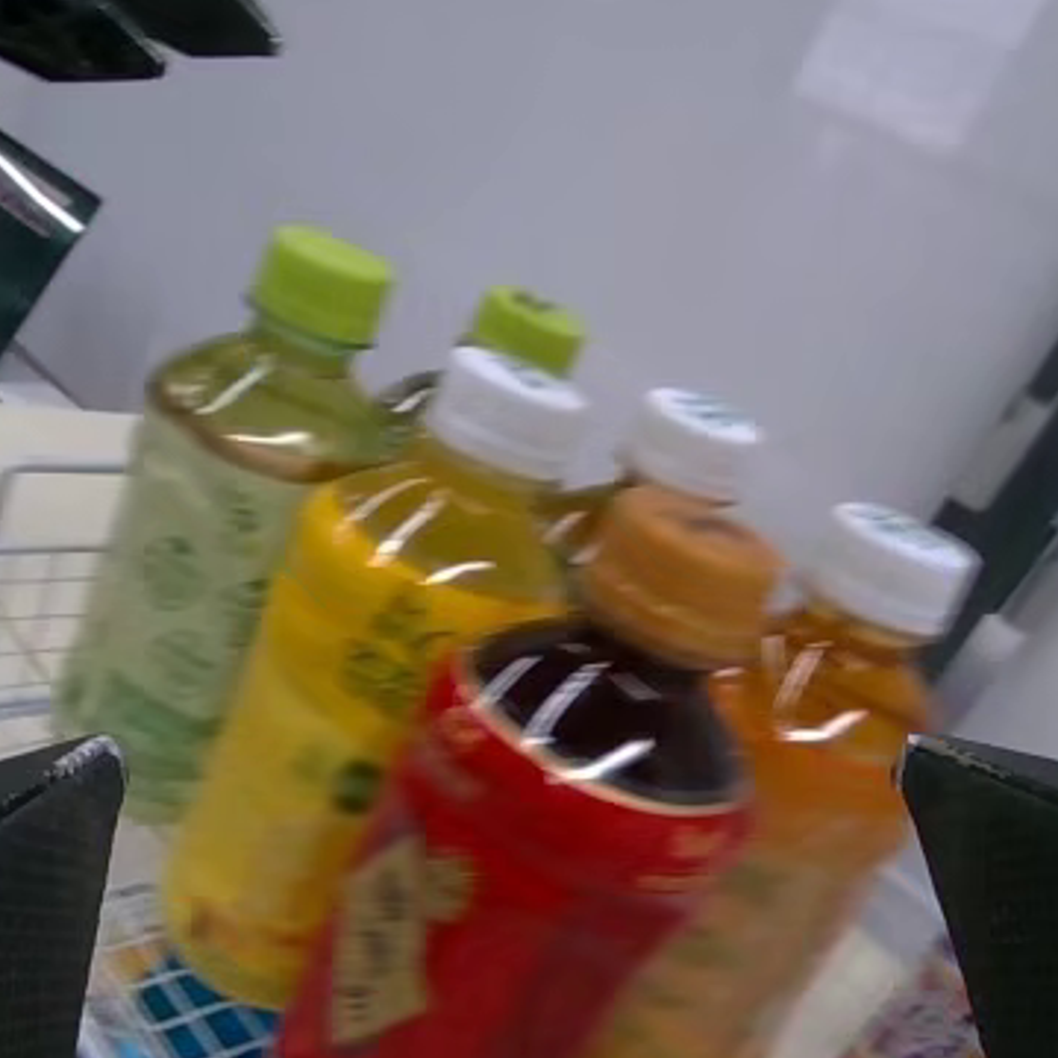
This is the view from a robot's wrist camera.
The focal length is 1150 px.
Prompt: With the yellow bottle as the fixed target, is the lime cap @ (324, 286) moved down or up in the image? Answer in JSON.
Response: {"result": "down"}

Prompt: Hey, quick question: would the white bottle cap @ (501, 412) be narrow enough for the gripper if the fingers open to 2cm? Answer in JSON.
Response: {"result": false}

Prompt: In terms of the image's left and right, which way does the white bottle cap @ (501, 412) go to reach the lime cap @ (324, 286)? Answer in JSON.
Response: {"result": "left"}

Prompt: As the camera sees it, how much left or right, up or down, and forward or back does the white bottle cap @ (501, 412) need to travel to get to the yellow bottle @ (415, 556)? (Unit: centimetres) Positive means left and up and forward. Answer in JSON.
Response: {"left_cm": 1.8, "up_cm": -3.1, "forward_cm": -0.5}

